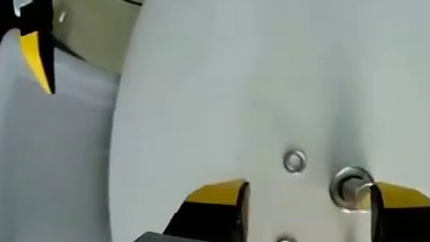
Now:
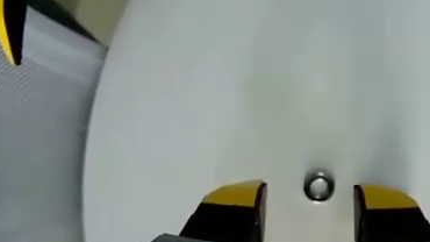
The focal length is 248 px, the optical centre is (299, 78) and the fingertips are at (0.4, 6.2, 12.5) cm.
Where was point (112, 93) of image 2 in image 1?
[126, 113]
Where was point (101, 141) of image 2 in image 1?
[123, 152]
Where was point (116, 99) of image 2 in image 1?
[134, 116]
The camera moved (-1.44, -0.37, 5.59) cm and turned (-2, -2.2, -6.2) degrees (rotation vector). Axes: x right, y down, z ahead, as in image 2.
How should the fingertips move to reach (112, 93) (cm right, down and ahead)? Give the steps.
Same point in image 1: (126, 113)
Lens distortion: too large to triangulate
Depth by eye ≈ 17.1 cm
Right of the camera ≈ -16.4 cm
Down from the camera ≈ 1.3 cm
From the fingertips = (right, down, depth) − fingertips = (-16.4, 1.3, 17.1) − (0.4, 6.2, 12.5) = (-16.8, -4.9, 4.6) cm
If I closed now, would that point be between the fingertips? no
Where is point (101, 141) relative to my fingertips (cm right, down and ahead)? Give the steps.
Same point in image 1: (123, 152)
Lens distortion: too large to triangulate
Depth by eye ≈ 15.8 cm
Right of the camera ≈ -17.1 cm
Down from the camera ≈ 5.4 cm
From the fingertips = (right, down, depth) − fingertips = (-17.1, 5.4, 15.8) − (0.4, 6.2, 12.5) = (-17.5, -0.8, 3.3) cm
If I closed now, would that point be between the fingertips? no
